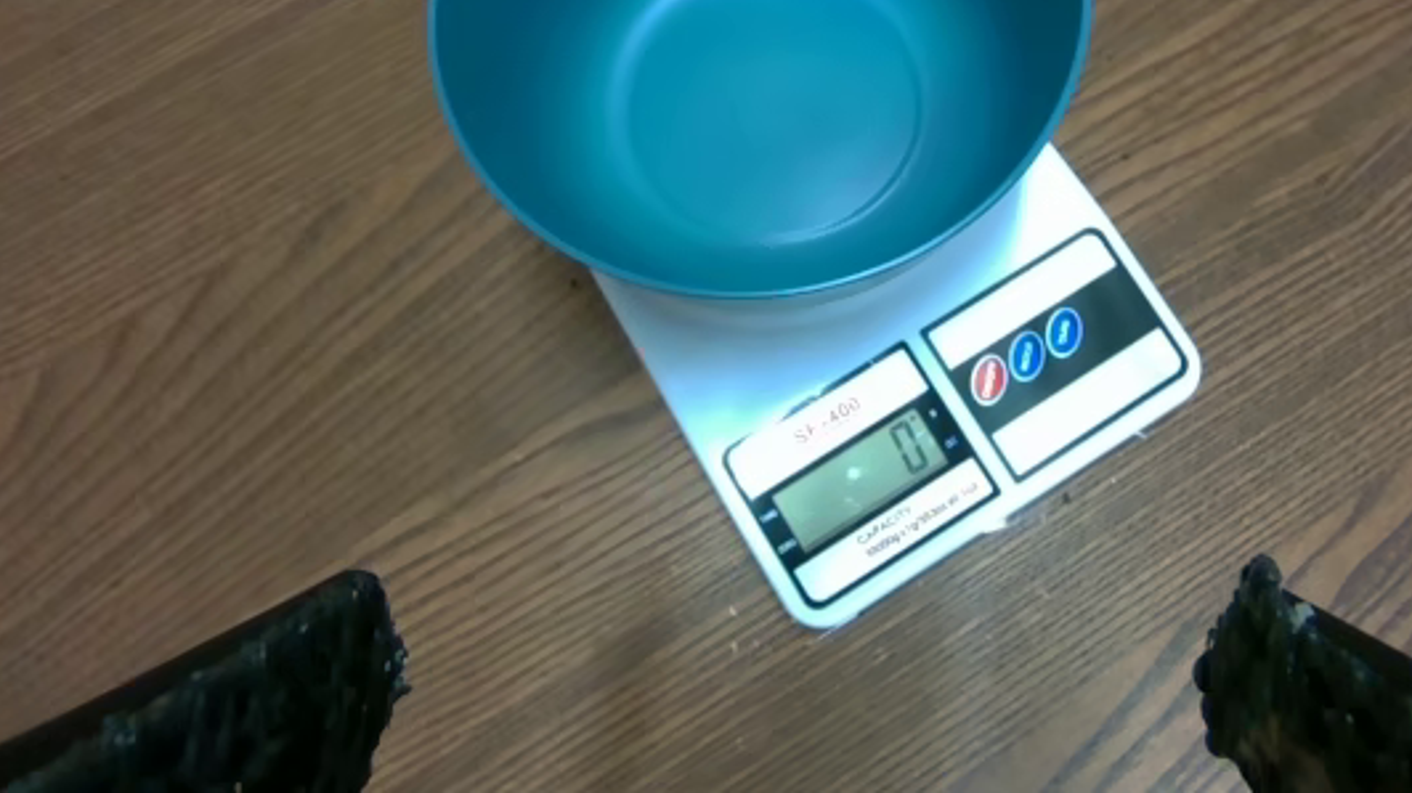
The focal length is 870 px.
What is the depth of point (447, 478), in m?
0.287
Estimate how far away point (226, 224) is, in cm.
31.6
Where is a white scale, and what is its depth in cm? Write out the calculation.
Location: (895, 407)
Edge pixels: (701, 461), (1110, 224)
Size in the image = √((1110 − 701)² + (461 − 224)²) = 473 px
Real size ≈ 15.1 cm
Depth = focal length × real size / size in the image = 870 × 15.1 / 473 = 27.8 cm
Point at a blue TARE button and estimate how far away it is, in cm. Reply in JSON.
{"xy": [1065, 330], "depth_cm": 27.4}
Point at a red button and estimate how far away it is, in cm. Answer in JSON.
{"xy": [988, 380], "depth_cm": 27.0}
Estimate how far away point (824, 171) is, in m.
0.271
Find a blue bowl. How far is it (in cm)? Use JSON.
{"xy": [757, 25], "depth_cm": 28.4}
